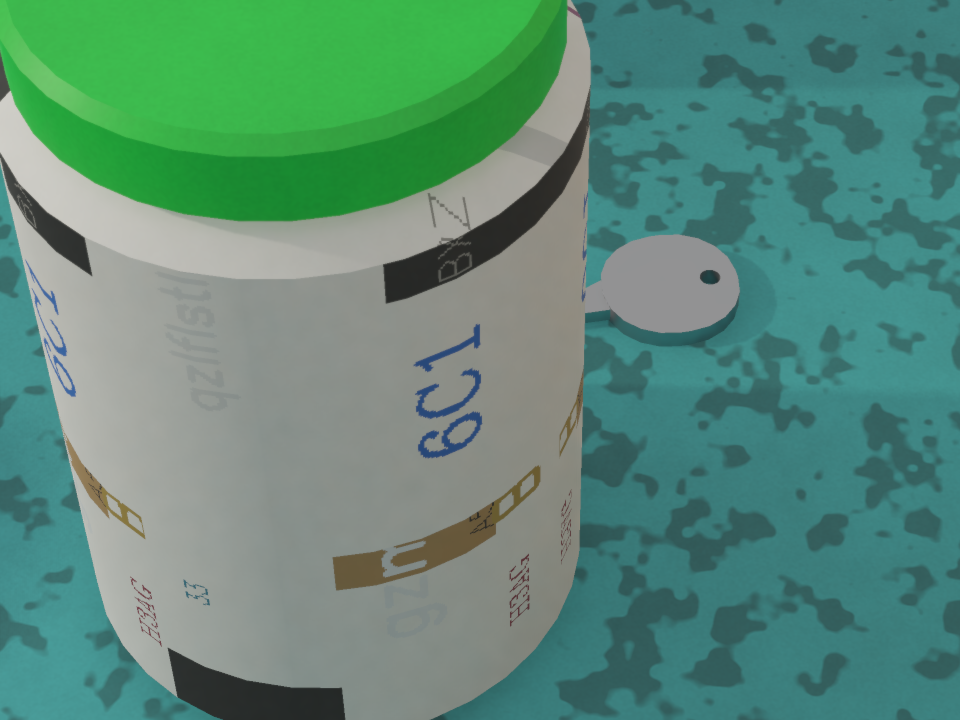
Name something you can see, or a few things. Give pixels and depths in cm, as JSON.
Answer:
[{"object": "key", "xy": [666, 291], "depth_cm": 43.9}]

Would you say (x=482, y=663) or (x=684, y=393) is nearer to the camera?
(x=482, y=663)

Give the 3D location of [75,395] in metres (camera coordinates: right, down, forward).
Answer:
(-0.059, 0.005, 0.332)

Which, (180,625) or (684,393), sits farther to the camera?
(684,393)

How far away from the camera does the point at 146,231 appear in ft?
0.964

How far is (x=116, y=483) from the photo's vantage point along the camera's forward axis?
33.9 cm

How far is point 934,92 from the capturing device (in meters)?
0.482

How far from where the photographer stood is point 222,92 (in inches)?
11.24

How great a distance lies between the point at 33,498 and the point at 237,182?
145 millimetres

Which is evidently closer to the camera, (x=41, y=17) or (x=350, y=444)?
(x=41, y=17)

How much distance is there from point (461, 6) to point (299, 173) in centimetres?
3.3

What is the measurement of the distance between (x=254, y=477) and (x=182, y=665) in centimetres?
5.7

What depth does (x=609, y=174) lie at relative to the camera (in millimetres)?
467

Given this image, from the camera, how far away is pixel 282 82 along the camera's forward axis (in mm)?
287

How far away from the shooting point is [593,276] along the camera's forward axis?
44.7 cm

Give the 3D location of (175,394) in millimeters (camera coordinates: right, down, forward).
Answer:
(-42, 5, 312)

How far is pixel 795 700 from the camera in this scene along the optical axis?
1.244ft
